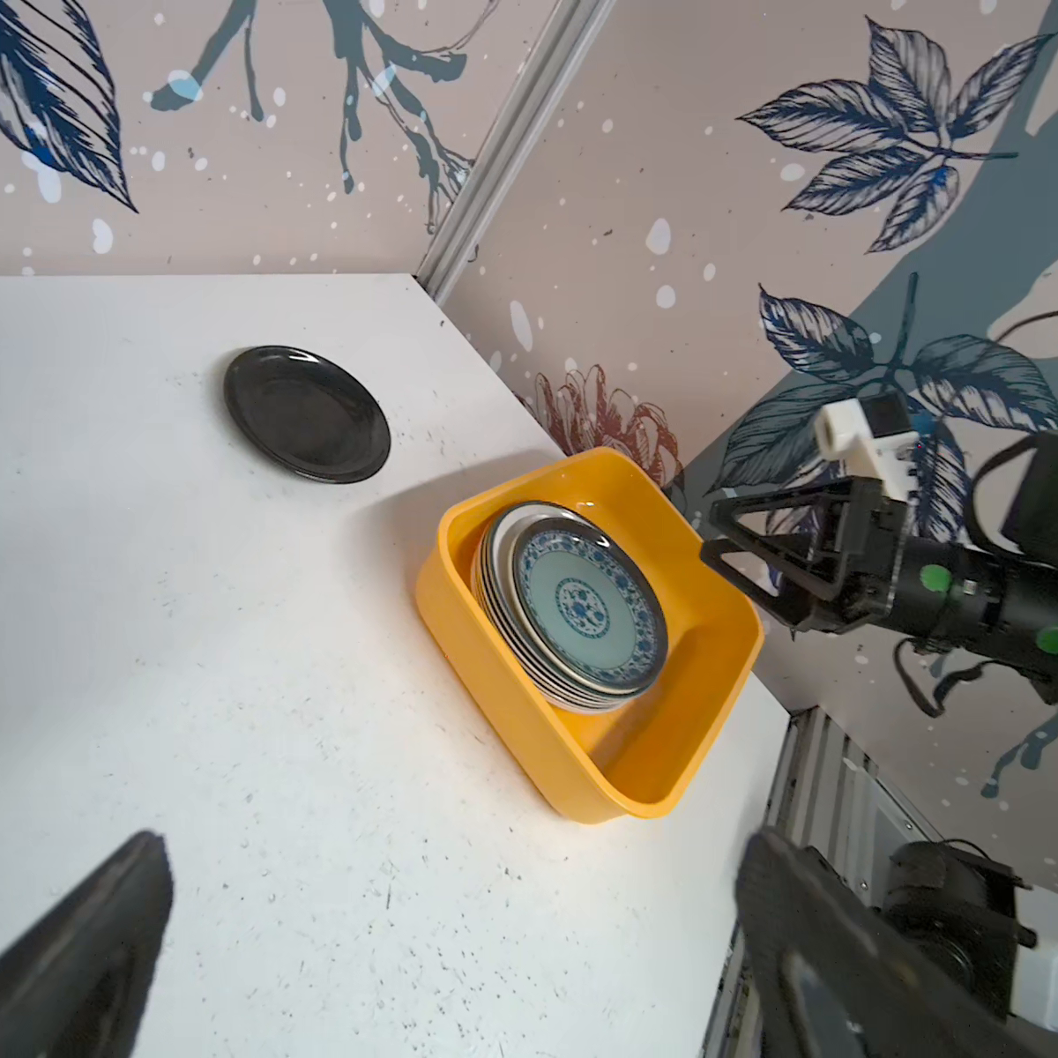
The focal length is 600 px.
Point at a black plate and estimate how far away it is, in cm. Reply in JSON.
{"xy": [306, 413], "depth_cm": 53.3}
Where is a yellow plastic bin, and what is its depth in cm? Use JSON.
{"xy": [582, 758], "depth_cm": 38.0}
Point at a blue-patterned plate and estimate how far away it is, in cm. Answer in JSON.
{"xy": [582, 589], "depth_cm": 51.1}
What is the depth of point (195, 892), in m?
0.294
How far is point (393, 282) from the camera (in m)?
0.779
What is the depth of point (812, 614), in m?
0.396
